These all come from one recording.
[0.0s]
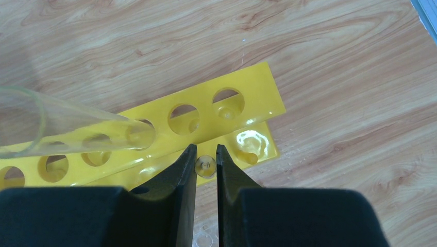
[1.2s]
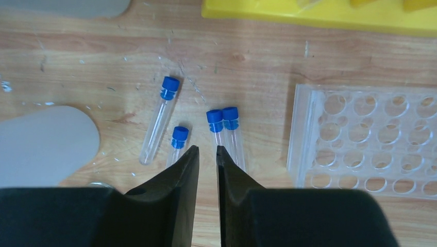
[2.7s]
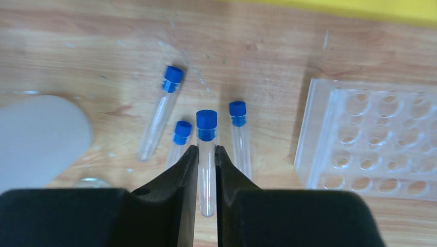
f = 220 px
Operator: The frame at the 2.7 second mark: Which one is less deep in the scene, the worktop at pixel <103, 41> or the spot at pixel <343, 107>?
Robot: That's the spot at pixel <343, 107>.
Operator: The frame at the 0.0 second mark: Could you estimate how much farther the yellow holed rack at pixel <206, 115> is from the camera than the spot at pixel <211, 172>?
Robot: Depth difference is 2.3 centimeters.
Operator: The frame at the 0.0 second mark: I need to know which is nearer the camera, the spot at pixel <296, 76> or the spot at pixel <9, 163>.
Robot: Looks like the spot at pixel <9, 163>.
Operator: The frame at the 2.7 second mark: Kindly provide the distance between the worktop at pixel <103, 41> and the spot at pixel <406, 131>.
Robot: Close to 23.0 centimeters.
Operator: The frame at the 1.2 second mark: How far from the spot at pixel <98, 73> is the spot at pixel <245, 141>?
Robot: The distance is about 13.9 centimeters.
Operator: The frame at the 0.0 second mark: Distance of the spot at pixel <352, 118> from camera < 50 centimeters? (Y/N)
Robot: Y
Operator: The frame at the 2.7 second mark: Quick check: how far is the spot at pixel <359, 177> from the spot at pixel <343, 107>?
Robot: Roughly 6.4 centimeters in a straight line.
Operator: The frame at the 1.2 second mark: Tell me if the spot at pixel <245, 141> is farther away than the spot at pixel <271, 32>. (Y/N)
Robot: Y
